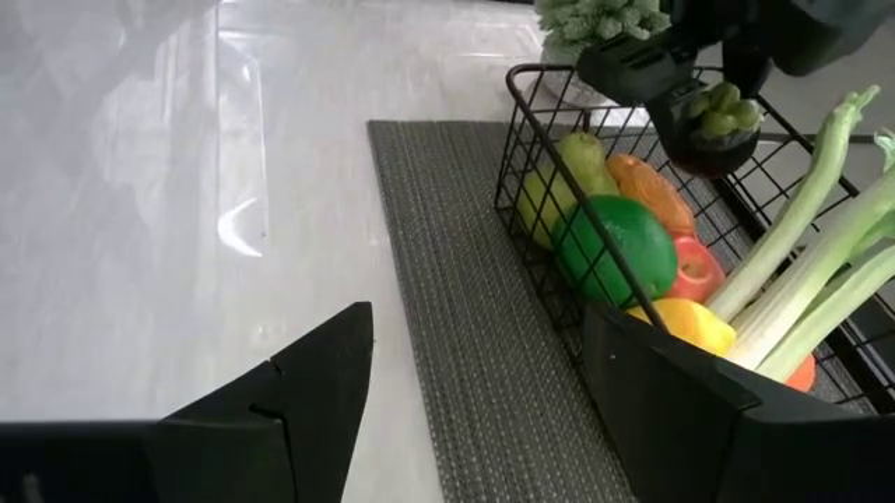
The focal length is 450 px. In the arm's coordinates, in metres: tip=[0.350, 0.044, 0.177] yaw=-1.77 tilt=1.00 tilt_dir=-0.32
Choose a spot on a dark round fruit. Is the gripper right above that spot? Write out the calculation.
Dark round fruit: at (713, 119)
Spot straight below the gripper: (402, 467)
Error right in the image ≈ 0.182 m
Error up in the image ≈ 0.197 m
Image right, in the arm's axes = (cos(yaw), sin(yaw)) = (cos(-1.77), sin(-1.77)) = (-0.198, -0.980)
Image up, in the arm's axes = (-sin(yaw), cos(yaw)) = (0.980, -0.198)
Move = error right · image right + error up · image up = 0.182 · (-0.198, -0.980) + 0.197 · (0.980, -0.198) = (0.157, -0.217) m
New position = tip + move = (0.350, 0.044) + (0.157, -0.217) = (0.507, -0.173) m
Distance to move = √(0.157² + (-0.217)²) = 0.268 m
Lined up (within 0.02 m)? 0.268 ≥ 0.02, so no
